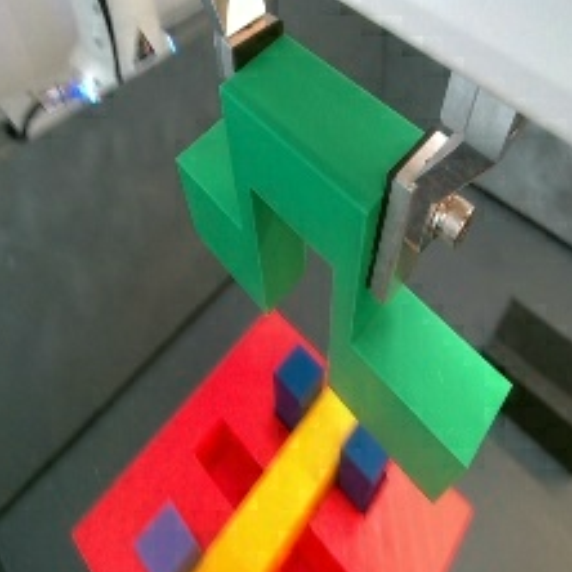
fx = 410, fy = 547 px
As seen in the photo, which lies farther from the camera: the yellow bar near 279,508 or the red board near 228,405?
The red board.
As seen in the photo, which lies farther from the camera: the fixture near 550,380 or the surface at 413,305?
The fixture near 550,380.
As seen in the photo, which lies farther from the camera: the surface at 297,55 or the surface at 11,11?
The surface at 11,11.
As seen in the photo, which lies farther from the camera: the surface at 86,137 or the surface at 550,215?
The surface at 550,215.
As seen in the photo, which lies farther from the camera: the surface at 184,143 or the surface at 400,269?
The surface at 184,143.
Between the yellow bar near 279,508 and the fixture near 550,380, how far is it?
32.6 cm.
